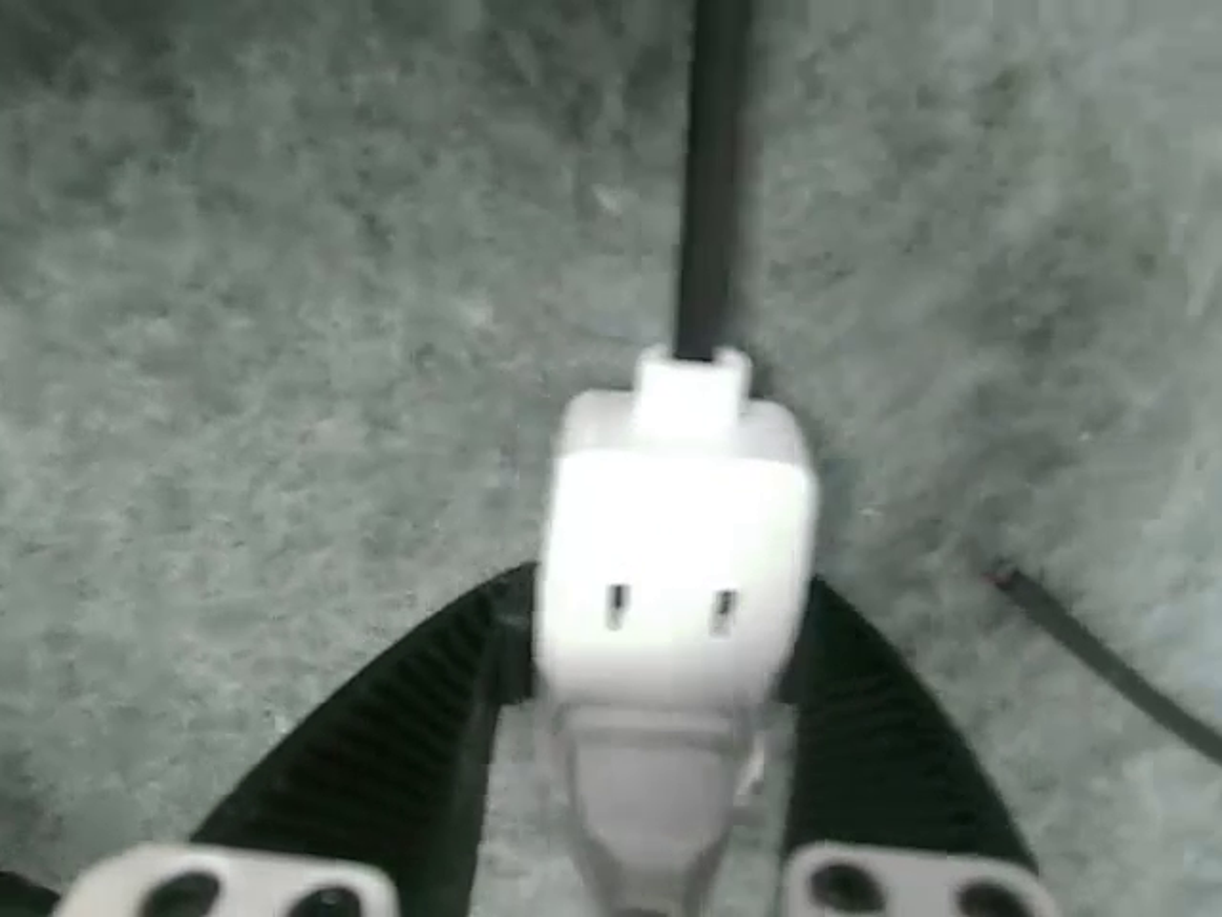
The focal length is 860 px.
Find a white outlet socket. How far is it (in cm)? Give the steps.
Pixel: (671, 553)
Edge pixels: (535, 607), (791, 649)
Size in the image = √((791 - 535)² + (649 - 607)²) = 259 px
Actual size ≈ 3.1 cm
Distance = focal length × actual size / size in the image = 860 × 3.1 / 259 = 10.3 cm
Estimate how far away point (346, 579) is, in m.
0.119
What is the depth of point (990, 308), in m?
0.101
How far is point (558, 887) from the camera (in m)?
0.146
